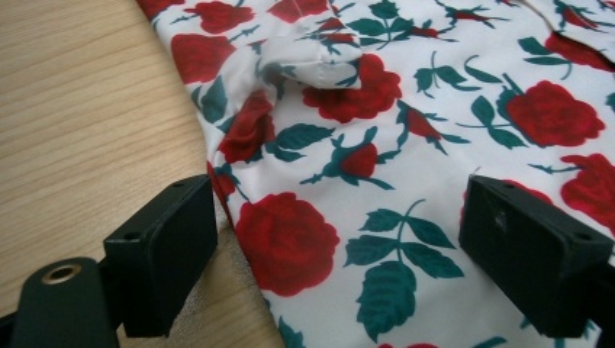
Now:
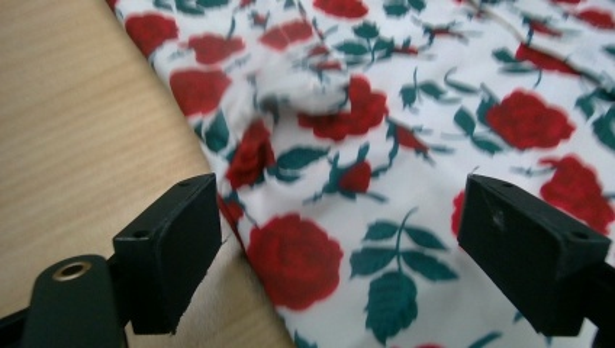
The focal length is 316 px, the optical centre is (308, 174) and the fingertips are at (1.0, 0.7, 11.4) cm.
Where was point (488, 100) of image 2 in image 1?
[509, 91]
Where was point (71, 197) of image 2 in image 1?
[59, 160]
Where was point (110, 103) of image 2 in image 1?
[110, 66]
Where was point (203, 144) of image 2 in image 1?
[200, 112]
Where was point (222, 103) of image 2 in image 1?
[223, 70]
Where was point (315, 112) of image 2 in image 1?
[321, 84]
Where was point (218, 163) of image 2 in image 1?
[213, 132]
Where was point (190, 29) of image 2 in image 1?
out of view
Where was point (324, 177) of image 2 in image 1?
[325, 159]
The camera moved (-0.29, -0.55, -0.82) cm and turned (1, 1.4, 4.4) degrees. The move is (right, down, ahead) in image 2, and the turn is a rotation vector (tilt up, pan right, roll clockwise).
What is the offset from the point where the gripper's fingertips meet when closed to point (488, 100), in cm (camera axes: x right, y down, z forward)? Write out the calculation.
Same point in image 1: (509, 91)
Lens distortion: small
Without the rotation = (509, 91) rotated by (-1, -1.4, -4.4) degrees = (491, 83)
Disparity in y = 83 − 100 = -17 px
Pixels from centre = 83 − 174 = -91 px
Depth = (focal length × move down − pixels from centre × move ahead) ÷ disparity = (316 × (-0.55) − (-91) × (-0.82)) ÷ (-17) = (-173.8 − 74.62) ÷ (-17) = -248.42 ÷ (-17) = 14.6 cm
Right of the camera = (x − centre x) × depth ÷ focal length = (488 − 308) × 14.6 ÷ 316 = 8.3 cm
Down from the camera = (y − centre y) × depth ÷ focal length = (100 − 174) × 14.6 ÷ 316 = -3.4 cm
Offset = (right, down, depth) − fingertips = (8.3, -3.4, 14.6) − (1.0, 0.7, 11.4) = (7.3, -4.1, 3.2) cm
Is that point where the fingertips would close? no
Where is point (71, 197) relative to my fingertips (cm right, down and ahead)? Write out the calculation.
Same point in image 1: (59, 160)
Lens distortion: small
Without the rotation = (59, 160) rotated by (-1, -1.4, -4.4) degrees = (46, 185)
Disparity in x = 46 − 71 = -25 px
Pixels from centre = 46 − 308 = -262 px
Depth = (focal length × move right − pixels from centre × move ahead) ÷ disparity = (316 × (-0.29) − (-262) × (-0.82)) ÷ (-25) = (-91.64 − 214.84) ÷ (-25) = -306.48 ÷ (-25) = 12.3 cm
Right of the camera = (x − centre x) × depth ÷ focal length = (71 − 308) × 12.3 ÷ 316 = -9.2 cm
Down from the camera = (y − centre y) × depth ÷ focal length = (197 − 174) × 12.3 ÷ 316 = 0.9 cm
Offset = (right, down, depth) − fingertips = (-9.2, 0.9, 12.3) − (1.0, 0.7, 11.4) = (-10.2, 0.2, 0.9) cm
Is that point where the fingertips would close? no
